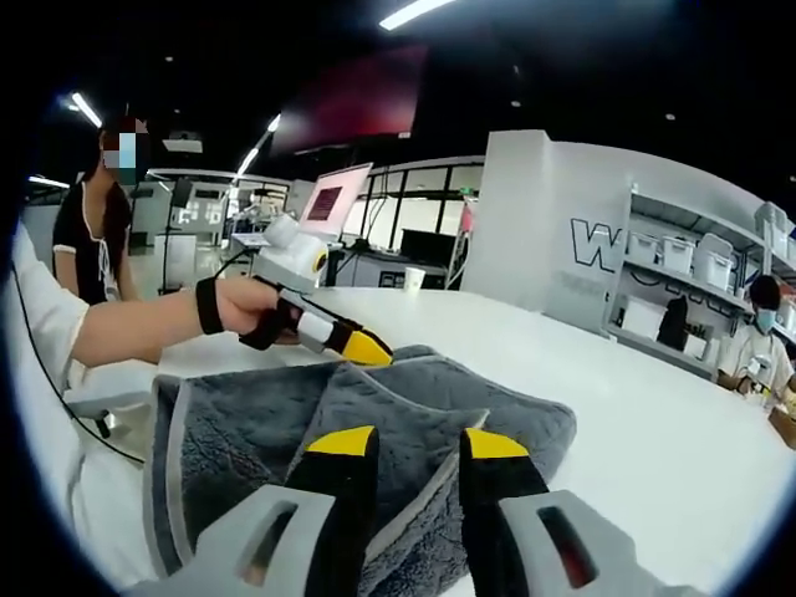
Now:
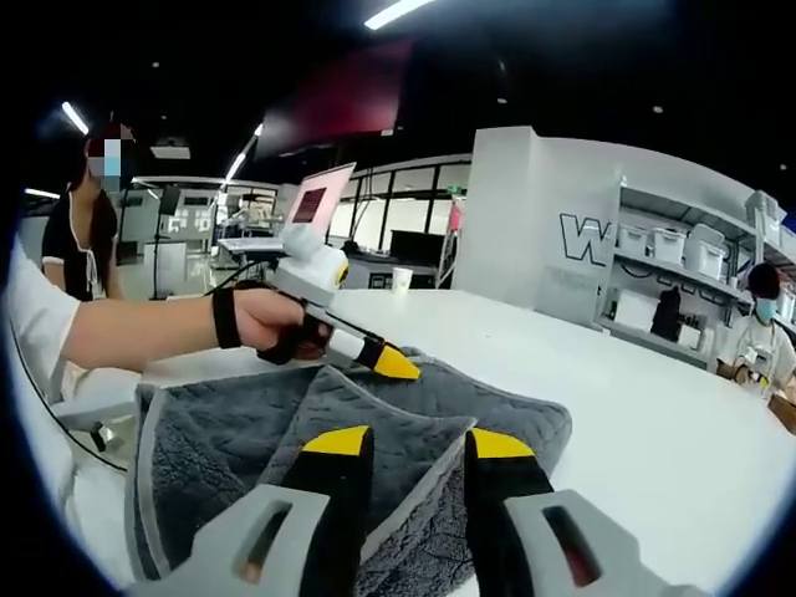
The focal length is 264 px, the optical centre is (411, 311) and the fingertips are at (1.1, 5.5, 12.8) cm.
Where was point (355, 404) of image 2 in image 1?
[374, 399]
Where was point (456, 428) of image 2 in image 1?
[470, 421]
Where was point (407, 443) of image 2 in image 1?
[425, 435]
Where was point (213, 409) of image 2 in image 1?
[232, 401]
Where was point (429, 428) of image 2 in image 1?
[445, 421]
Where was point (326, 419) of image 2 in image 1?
[350, 413]
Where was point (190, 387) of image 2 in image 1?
[208, 378]
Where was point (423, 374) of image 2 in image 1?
[436, 372]
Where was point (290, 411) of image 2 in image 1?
[311, 404]
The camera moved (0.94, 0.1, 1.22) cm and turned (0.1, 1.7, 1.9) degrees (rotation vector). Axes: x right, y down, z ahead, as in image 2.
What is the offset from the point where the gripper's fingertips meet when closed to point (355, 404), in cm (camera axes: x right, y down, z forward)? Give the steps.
In image 1: (374, 399)
Lens distortion: too large to triangulate
Estimated depth ≈ 19.5 cm
Right of the camera ≈ -4.4 cm
Down from the camera ≈ 7.4 cm
Offset = (right, down, depth) − fingertips = (-4.4, 7.4, 19.5) − (1.1, 5.5, 12.8) = (-5.5, 1.9, 6.7) cm
Between the fingers? no
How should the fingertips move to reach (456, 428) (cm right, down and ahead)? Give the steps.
In image 1: (470, 421)
Lens distortion: small
Corrected for the turn = (470, 421) rotated by (-0.1, -1.7, -1.9) degrees = (465, 419)
Parallax in x = 465 − 456 = 9 px, too small to triangulate
Estimated depth ≈ 17.1 cm
Right of the camera ≈ 3.1 cm
Down from the camera ≈ 8.3 cm
Offset = (right, down, depth) − fingertips = (3.1, 8.3, 17.1) − (1.1, 5.5, 12.8) = (2.0, 2.8, 4.3) cm
Between the fingers? no
